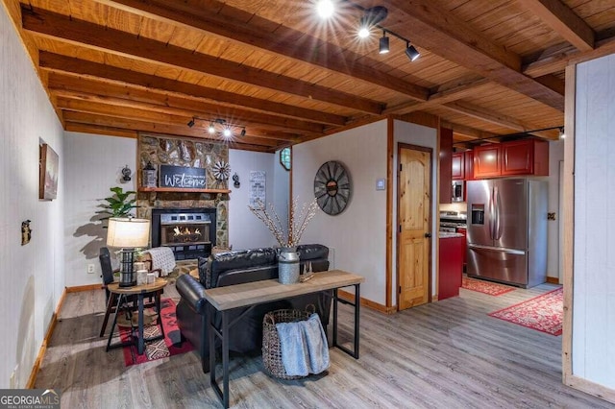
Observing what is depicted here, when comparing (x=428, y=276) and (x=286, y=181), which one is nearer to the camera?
(x=428, y=276)

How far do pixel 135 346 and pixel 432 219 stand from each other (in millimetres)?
3723

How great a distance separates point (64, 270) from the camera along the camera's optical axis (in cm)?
466

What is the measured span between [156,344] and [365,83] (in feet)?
10.3

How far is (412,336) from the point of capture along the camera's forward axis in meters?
3.26

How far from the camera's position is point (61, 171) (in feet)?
13.8

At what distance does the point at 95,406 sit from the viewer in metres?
2.11

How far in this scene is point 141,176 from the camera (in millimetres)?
5254

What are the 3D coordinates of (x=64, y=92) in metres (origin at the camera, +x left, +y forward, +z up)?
(2.47, 3.25, 1.14)

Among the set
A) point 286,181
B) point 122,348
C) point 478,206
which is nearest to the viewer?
point 122,348

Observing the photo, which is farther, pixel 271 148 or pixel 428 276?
pixel 271 148

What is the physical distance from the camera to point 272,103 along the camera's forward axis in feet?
12.9

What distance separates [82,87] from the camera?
3.30 meters

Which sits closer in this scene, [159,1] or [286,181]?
[159,1]

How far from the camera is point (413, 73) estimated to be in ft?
9.86

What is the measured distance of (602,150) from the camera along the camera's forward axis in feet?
7.46

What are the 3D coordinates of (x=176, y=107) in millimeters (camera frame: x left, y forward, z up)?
(1567, 3818, 1165)

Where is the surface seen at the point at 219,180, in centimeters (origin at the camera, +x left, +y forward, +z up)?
(165, 601, 46)

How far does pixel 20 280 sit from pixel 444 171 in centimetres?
463

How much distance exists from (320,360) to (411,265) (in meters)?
2.10

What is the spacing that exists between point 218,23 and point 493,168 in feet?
17.8

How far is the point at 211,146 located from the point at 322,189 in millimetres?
2362

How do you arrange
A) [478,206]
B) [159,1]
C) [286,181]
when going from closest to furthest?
[159,1]
[478,206]
[286,181]
